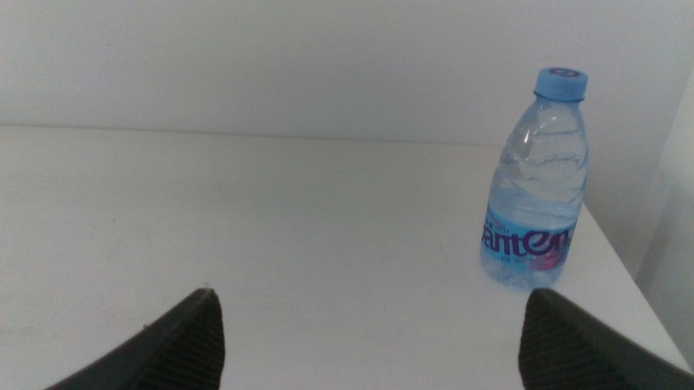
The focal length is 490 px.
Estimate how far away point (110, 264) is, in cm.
39.8
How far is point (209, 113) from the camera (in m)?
0.636
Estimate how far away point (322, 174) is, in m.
0.549
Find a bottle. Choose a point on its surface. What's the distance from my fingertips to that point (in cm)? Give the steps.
Where the fingertips would meet: pixel (370, 329), depth ≈ 11.9 cm
Bottle: pixel (538, 180), depth ≈ 34.7 cm
Ahead = object depth − fingertip depth = 34.7 − 11.9 = 22.8 cm
Right of the fingertips ≈ 13.3 cm
Down from the fingertips ≈ -4.4 cm
Total distance = √(ahead² + right² + down²) = √(22.8² + 13.3² + (-4.4)²) = 26.8 cm
